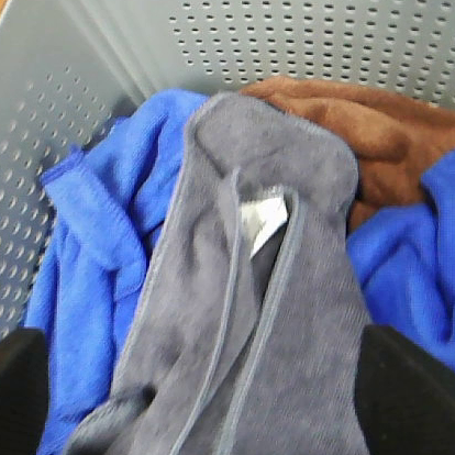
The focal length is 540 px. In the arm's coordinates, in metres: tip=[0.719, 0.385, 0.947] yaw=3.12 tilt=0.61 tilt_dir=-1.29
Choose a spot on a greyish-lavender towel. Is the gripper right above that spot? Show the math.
Greyish-lavender towel: at (247, 346)
Where the gripper would land: (245, 356)
Error right in the picture: about 0.001 m
Error up in the picture: about 0.004 m
Picture right, in the arm's axes = (cos(yaw), sin(yaw)) = (cos(3.12), sin(3.12)) = (-1.000, 0.022)
Picture up, in the arm's axes = (-sin(yaw), cos(yaw)) = (-0.022, -1.000)
Move = error right * picture right + error up * picture up = 0.001 * (-1.000, 0.022) + 0.004 * (-0.022, -1.000) = (-0.001, -0.004) m
Goal = tip + move = (0.719, 0.385) + (-0.001, -0.004) = (0.718, 0.381) m
Length of the move = sqrt((-0.001)^2 + (-0.004)^2) = 0.004 m
Lined up (within 0.02 m)? 0.004 < 0.02, so yes
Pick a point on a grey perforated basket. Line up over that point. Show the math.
Grey perforated basket: at (17, 191)
Where the gripper would land: (245, 356)
Error right in the picture: about -0.109 m
Error up in the picture: about 0.075 m
Picture right, in the arm's axes = (cos(yaw), sin(yaw)) = (cos(3.12), sin(3.12)) = (-1.000, 0.022)
Picture up, in the arm's axes = (-sin(yaw), cos(yaw)) = (-0.022, -1.000)
Move = error right * picture right + error up * picture up = -0.109 * (-1.000, 0.022) + 0.075 * (-0.022, -1.000) = (0.107, -0.077) m
Goal = tip + move = (0.719, 0.385) + (0.107, -0.077) = (0.826, 0.308) m
Length of the move = sqrt(0.107^2 + (-0.077)^2) = 0.132 m
Already lined up (within 0.02 m)? 0.132 >= 0.02, so no
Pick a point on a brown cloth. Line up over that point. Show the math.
Brown cloth: at (379, 137)
Where the gripper would land: (245, 356)
Error right in the picture: about 0.068 m
Error up in the picture: about 0.119 m
Picture right, in the arm's axes = (cos(yaw), sin(yaw)) = (cos(3.12), sin(3.12)) = (-1.000, 0.022)
Picture up, in the arm's axes = (-sin(yaw), cos(yaw)) = (-0.022, -1.000)
Move = error right * picture right + error up * picture up = 0.068 * (-1.000, 0.022) + 0.119 * (-0.022, -1.000) = (-0.071, -0.118) m
Goal = tip + move = (0.719, 0.385) + (-0.071, -0.118) = (0.648, 0.267) m
Length of the move = sqrt((-0.071)^2 + (-0.118)^2) = 0.138 m
Already lined up (within 0.02 m)? 0.138 >= 0.02, so no
